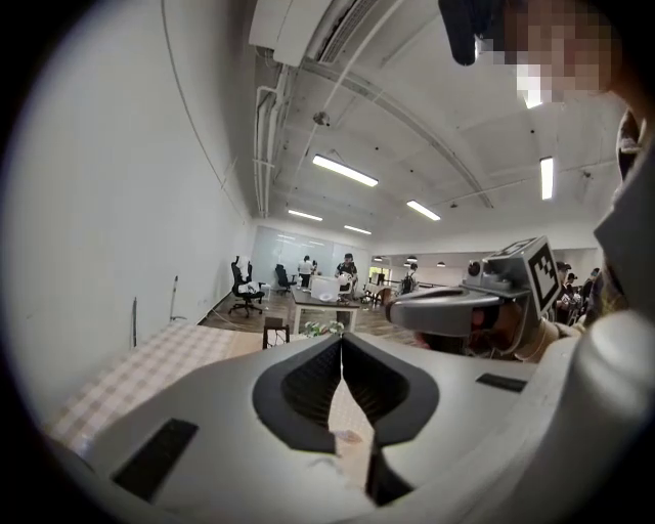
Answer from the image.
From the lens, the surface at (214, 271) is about 240.4 cm away.
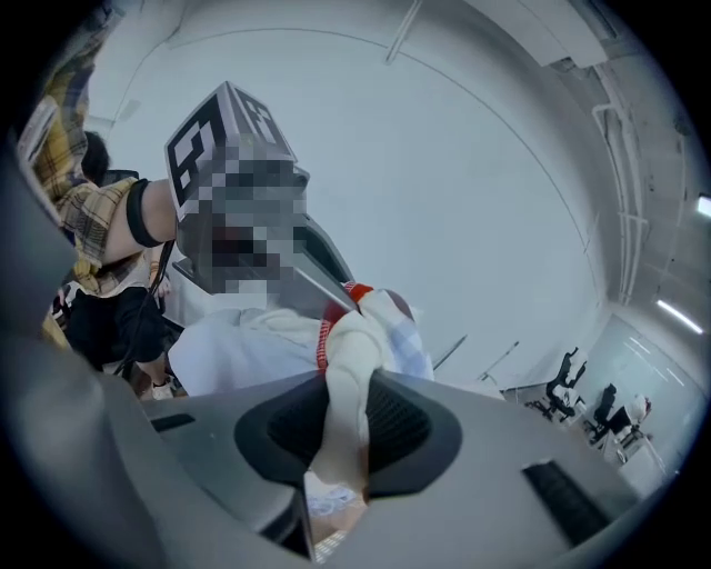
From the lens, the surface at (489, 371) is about 131.4 cm away.
